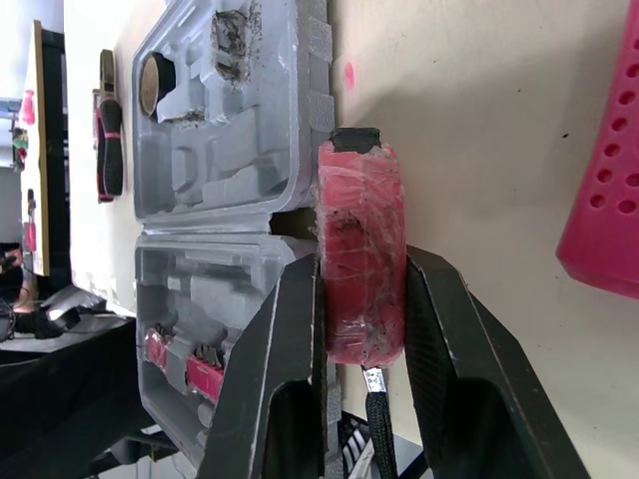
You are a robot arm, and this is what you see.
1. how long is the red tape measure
4.5 centimetres
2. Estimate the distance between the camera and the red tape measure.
7.8 centimetres
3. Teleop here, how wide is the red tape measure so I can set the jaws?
1.8 centimetres
